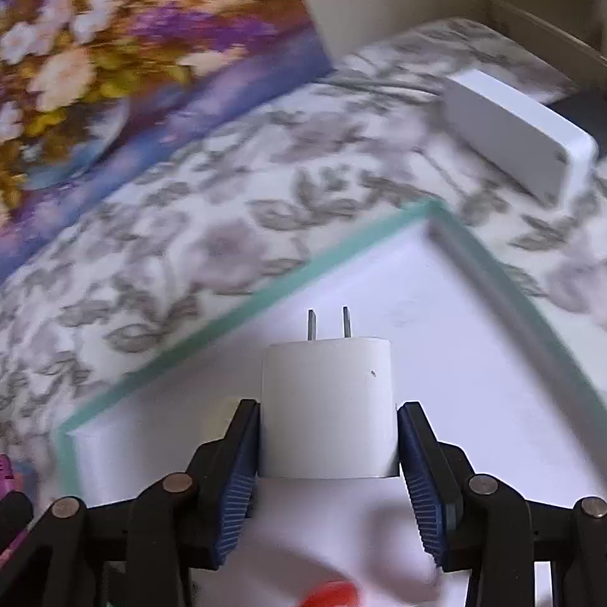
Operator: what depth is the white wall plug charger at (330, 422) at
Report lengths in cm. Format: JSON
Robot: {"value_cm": 10.6}
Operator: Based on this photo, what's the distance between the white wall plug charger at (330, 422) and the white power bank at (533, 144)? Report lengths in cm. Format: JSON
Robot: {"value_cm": 19.7}
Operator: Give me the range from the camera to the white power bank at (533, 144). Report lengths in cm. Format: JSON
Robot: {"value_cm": 19.1}
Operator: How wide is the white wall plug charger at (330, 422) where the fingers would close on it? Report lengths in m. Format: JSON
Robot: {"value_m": 0.039}
